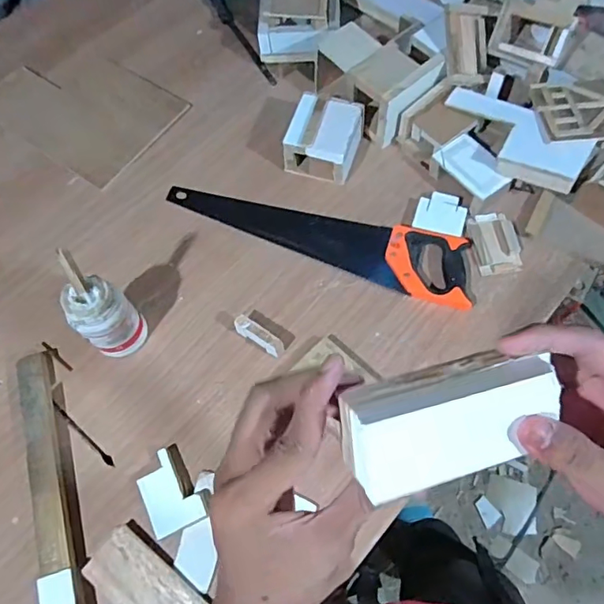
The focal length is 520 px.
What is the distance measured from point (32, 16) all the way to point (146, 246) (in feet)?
2.177

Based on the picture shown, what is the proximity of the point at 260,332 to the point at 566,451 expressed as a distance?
566 millimetres

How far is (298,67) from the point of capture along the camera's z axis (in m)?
1.074

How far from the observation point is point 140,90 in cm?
102.6

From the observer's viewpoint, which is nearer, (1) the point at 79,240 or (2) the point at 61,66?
(1) the point at 79,240

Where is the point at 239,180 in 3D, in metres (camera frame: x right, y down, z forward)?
(-0.105, -0.208, 0.930)

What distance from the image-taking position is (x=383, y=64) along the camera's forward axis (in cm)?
88.2

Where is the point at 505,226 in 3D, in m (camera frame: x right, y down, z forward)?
(0.336, -0.123, 0.853)

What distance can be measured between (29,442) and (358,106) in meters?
0.717

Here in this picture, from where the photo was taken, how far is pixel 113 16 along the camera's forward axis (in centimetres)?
114.9

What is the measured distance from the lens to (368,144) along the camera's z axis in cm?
95.4

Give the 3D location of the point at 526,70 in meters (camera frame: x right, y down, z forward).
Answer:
(0.405, -0.413, 0.947)

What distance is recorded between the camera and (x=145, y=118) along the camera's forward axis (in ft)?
3.274

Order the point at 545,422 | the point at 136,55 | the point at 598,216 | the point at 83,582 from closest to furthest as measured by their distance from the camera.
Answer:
the point at 545,422 < the point at 83,582 < the point at 598,216 < the point at 136,55

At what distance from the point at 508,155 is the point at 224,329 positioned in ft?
1.713

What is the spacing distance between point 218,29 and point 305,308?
642 millimetres

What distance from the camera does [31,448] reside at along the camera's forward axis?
2.350ft

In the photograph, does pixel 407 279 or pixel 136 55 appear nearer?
pixel 407 279

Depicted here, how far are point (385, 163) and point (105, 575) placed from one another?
2.488ft

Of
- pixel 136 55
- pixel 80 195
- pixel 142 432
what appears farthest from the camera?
pixel 136 55

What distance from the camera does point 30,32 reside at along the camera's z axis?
1.146 meters

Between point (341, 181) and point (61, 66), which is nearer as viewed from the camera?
point (341, 181)

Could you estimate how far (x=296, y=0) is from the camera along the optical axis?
0.995 m
